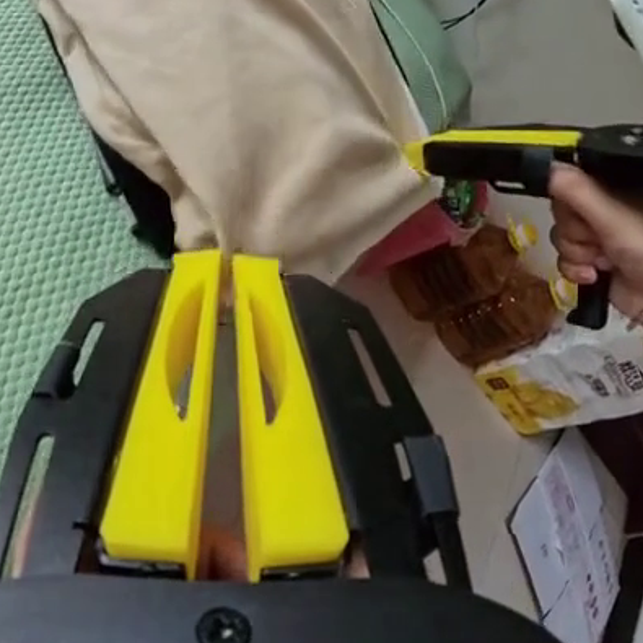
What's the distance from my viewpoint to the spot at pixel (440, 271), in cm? That's 110.8 centimetres.
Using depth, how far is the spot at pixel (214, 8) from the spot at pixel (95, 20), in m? 0.078 metres or so.
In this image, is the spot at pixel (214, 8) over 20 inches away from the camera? No.
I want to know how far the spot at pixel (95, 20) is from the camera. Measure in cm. The camera is 22.4 centimetres from the spot at pixel (95, 20).
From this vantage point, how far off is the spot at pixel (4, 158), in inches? Roughly 8.9 inches from the viewpoint.
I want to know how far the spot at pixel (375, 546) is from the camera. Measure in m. The spot at pixel (375, 546) sits about 0.068 metres away.
